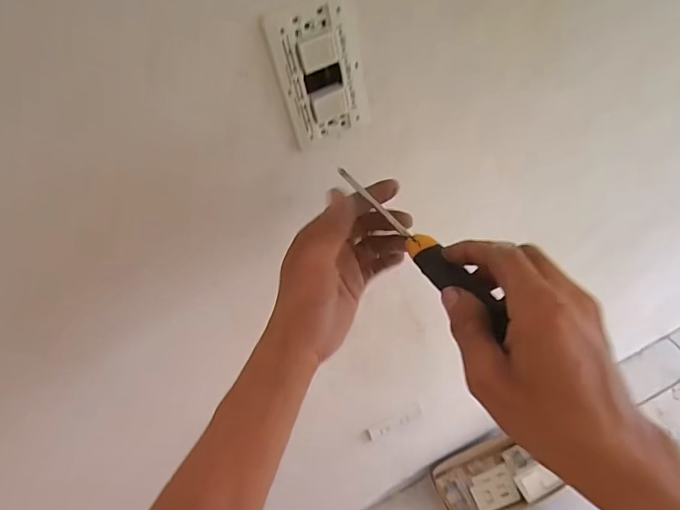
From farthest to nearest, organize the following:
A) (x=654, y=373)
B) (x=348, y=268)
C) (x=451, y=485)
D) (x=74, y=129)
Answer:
1. (x=654, y=373)
2. (x=451, y=485)
3. (x=74, y=129)
4. (x=348, y=268)

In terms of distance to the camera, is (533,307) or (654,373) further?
(654,373)

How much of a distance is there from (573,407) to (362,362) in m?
1.191

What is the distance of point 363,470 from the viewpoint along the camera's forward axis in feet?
4.346

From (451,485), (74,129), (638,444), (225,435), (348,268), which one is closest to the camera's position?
(638,444)

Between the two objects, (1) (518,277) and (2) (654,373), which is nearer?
(1) (518,277)

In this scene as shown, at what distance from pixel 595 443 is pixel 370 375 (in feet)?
3.924

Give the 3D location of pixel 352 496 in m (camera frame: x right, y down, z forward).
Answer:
(0.038, 0.699, 1.313)

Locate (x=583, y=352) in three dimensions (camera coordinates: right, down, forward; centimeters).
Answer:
(11.7, 4.7, 21.6)

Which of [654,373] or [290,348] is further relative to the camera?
[654,373]

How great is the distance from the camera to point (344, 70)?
364 millimetres

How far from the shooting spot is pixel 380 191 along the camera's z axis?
0.361 metres

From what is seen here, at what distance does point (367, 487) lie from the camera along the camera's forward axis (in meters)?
1.314

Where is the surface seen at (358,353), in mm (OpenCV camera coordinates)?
(56, 298, 1368)

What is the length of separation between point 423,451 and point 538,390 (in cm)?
122.6

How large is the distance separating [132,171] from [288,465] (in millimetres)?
1068

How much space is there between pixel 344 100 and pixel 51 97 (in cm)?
27.0

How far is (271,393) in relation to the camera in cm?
33.4

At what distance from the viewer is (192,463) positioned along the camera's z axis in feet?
1.091

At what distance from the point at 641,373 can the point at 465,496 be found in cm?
74.6

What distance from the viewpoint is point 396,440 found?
1337 mm

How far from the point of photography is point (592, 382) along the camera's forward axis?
21.3 cm

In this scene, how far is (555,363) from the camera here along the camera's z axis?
0.217 meters
